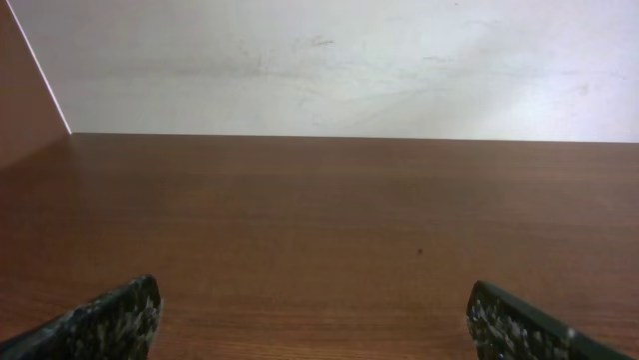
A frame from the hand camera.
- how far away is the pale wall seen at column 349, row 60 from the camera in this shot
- 55.7 centimetres
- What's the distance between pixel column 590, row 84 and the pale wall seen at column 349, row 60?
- 41.3 centimetres
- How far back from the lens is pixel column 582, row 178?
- 48.3 centimetres
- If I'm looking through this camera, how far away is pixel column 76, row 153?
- 57.8 centimetres
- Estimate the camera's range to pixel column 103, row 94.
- 61.8 centimetres
